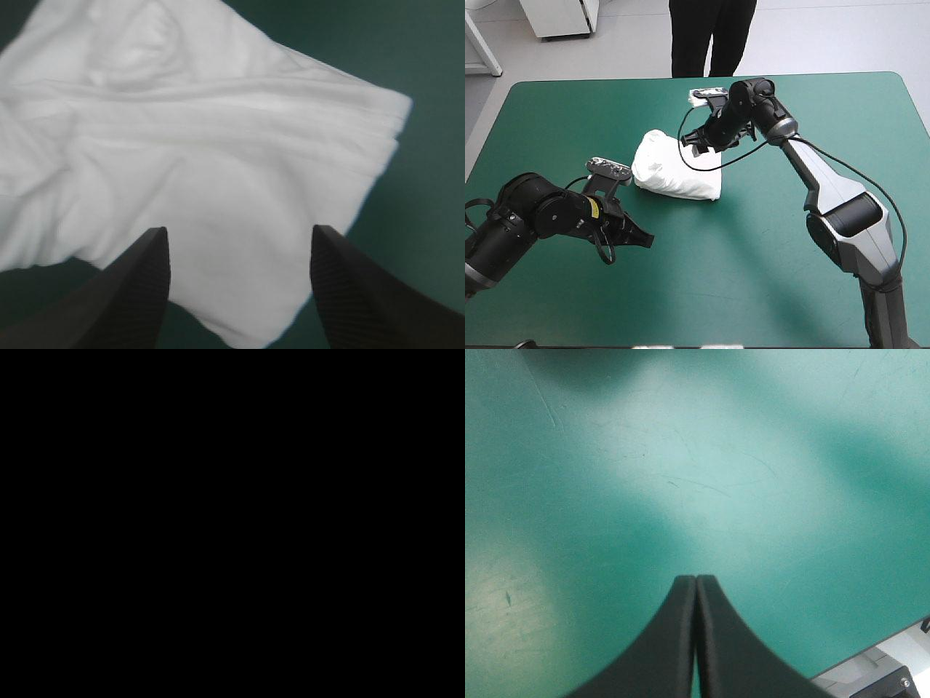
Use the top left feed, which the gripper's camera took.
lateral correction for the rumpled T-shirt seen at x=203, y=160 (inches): left: 0.8
